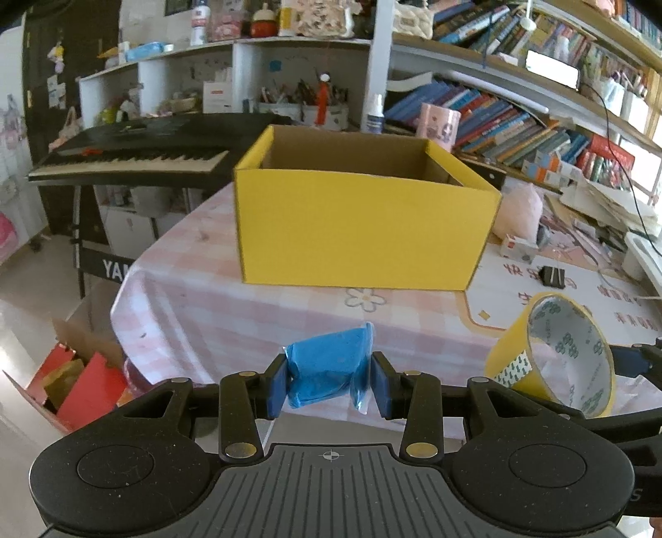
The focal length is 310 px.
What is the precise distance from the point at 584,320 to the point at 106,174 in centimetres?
88.2

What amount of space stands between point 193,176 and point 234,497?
61.5 centimetres

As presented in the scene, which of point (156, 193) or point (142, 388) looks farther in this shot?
point (156, 193)

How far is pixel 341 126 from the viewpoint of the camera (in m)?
0.87

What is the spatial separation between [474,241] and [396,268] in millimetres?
83

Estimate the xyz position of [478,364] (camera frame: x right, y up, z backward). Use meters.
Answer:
(0.143, -0.078, -0.273)

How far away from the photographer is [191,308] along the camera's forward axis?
12.49 inches

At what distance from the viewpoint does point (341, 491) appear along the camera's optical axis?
0.160 ft

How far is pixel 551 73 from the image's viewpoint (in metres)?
0.50

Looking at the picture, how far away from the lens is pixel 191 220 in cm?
39.1

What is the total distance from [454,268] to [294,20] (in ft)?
2.39

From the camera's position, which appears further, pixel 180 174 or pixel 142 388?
pixel 142 388

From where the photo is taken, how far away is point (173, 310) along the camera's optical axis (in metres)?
0.33

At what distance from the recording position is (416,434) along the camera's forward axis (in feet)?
0.21

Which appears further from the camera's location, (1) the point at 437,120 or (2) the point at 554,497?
(1) the point at 437,120

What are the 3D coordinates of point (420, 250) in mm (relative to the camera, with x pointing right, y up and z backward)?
(82, 32, -281)

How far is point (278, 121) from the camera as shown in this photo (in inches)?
28.45
